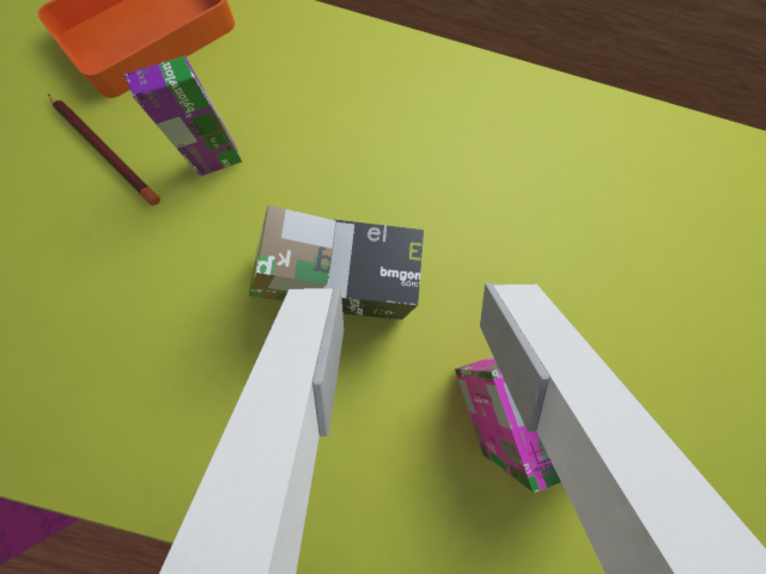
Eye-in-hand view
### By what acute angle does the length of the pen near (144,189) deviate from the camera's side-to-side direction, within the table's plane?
44°

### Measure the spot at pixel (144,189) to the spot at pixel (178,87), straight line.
11.7 cm

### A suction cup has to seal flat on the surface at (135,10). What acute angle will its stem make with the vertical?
0°

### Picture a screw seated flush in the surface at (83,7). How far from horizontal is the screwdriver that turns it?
0°

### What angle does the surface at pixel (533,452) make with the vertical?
90°

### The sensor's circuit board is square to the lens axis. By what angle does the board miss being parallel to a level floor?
12°

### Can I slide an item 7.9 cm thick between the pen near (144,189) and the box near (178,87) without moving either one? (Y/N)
N

